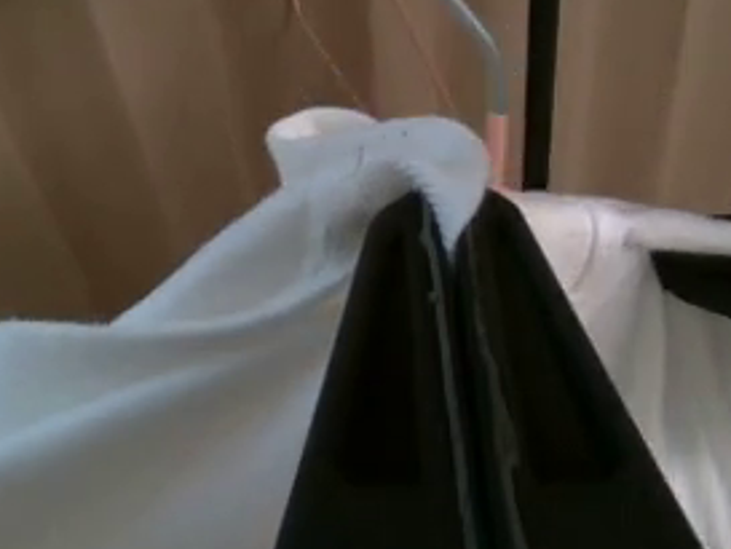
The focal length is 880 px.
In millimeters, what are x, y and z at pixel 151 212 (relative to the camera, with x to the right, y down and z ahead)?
(-188, -55, 764)

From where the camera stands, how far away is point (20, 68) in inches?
24.13

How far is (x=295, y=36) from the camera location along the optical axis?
2.375ft

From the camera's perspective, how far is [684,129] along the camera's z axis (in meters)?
1.03

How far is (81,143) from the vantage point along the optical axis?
67.6cm

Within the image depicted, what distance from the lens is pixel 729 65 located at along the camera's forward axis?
3.260 feet

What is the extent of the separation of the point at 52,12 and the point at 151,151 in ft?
0.50

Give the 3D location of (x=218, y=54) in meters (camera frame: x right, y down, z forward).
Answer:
(-0.118, -0.177, 0.695)

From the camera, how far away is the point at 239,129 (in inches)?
29.75

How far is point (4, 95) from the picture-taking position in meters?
0.62

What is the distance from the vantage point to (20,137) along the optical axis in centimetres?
64.8

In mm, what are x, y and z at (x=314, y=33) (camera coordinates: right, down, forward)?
(-43, -204, 731)

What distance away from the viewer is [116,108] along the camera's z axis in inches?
26.48
